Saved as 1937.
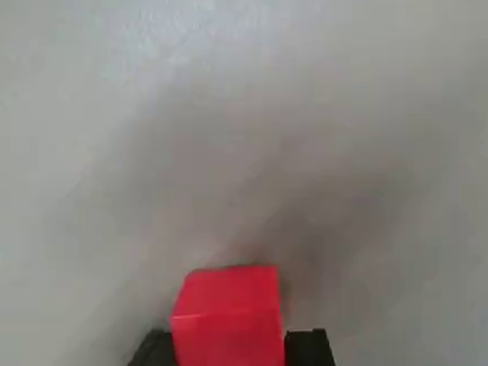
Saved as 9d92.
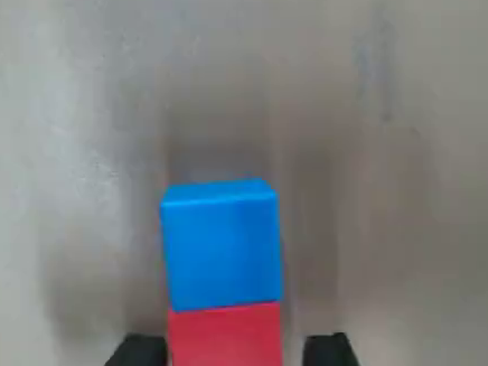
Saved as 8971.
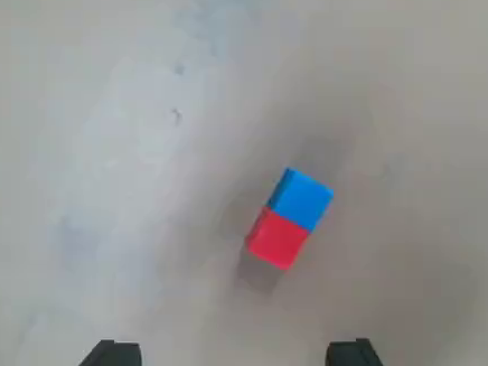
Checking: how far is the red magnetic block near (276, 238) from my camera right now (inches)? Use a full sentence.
The range from the camera to the red magnetic block near (276, 238) is 12.5 in.
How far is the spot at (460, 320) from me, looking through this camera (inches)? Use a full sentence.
From the lens, the spot at (460, 320) is about 14.7 in away.
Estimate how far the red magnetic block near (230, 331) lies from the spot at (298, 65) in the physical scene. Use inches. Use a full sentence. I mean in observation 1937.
The Euclidean distance from the spot at (298, 65) to the red magnetic block near (230, 331) measures 3.7 in.
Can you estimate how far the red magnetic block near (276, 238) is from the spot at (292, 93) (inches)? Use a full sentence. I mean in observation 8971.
In the real scene, the spot at (292, 93) and the red magnetic block near (276, 238) are separated by 4.6 in, point to point.
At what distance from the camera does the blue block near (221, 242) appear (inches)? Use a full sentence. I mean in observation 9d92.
From where the picture was taken, the blue block near (221, 242) is about 5.0 in away.
